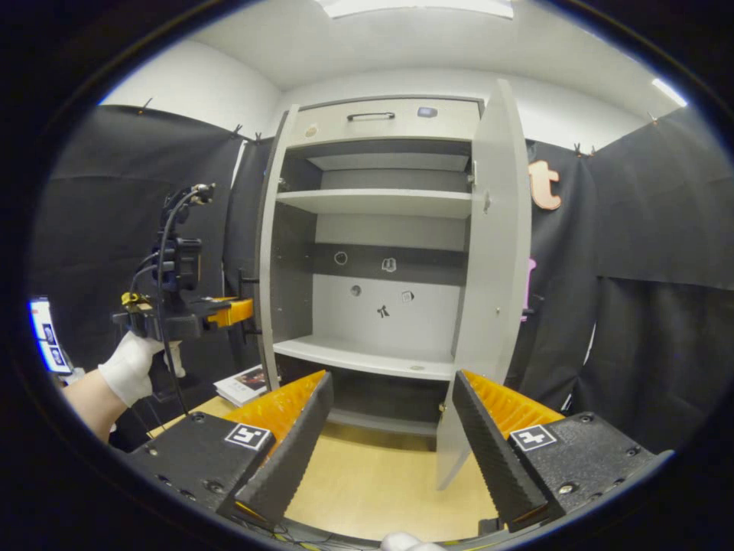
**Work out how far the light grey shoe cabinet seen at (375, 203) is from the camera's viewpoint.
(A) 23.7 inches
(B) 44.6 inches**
(A)

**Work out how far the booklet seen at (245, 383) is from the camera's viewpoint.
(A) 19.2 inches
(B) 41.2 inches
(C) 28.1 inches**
(C)

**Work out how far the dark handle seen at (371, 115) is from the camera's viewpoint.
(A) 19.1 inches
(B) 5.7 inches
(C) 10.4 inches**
(A)

